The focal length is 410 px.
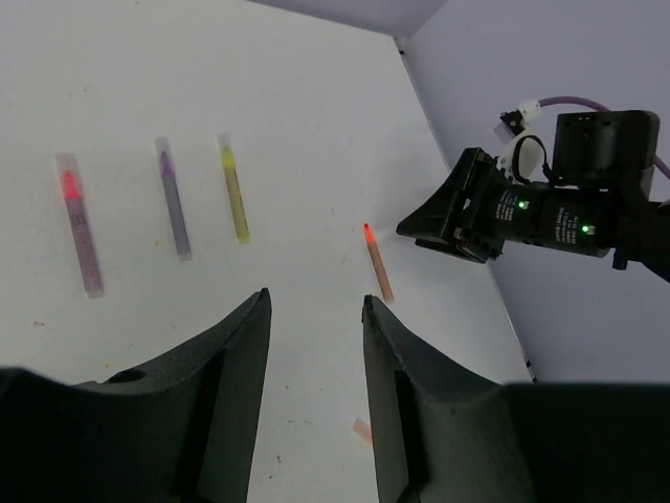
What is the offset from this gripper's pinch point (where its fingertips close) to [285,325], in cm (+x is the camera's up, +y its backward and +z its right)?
(-5.4, -26.7, -4.3)

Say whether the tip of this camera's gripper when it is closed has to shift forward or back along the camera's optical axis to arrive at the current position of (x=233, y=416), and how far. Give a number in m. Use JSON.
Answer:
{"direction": "back", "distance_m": 0.054}

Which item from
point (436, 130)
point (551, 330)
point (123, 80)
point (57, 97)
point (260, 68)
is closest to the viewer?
point (57, 97)

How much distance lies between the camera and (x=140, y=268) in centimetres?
34.7

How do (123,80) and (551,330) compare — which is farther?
(551,330)

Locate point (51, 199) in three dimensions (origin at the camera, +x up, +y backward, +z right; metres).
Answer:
(0.043, -0.321, -0.223)

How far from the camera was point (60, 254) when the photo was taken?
0.314m

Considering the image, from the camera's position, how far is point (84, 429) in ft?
0.143

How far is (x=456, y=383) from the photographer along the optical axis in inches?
2.88

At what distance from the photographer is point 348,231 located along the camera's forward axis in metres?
0.510

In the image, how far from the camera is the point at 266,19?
1.754ft

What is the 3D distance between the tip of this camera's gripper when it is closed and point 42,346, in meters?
0.251

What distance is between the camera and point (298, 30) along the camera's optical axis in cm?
56.8

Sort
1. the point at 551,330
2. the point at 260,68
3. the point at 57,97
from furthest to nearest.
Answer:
the point at 551,330 → the point at 260,68 → the point at 57,97

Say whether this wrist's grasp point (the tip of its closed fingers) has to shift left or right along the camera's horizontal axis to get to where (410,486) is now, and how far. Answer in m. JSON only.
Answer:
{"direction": "right", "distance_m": 0.019}

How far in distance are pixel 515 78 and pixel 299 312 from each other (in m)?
0.520

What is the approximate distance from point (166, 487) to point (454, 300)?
0.574m

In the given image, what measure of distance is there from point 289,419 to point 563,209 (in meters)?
0.311

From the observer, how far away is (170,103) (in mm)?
411

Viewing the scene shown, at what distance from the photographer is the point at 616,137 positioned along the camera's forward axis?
31.5cm

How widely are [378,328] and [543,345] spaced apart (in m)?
0.702

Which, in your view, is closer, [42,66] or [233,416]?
[233,416]

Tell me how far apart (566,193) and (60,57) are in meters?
0.461

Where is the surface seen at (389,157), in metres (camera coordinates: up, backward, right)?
(0.143, -0.608, 0.084)

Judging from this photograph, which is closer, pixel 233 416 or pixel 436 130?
pixel 233 416

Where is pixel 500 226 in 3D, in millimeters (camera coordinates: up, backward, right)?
(27, -396, 162)

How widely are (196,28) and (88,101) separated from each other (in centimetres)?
16.6
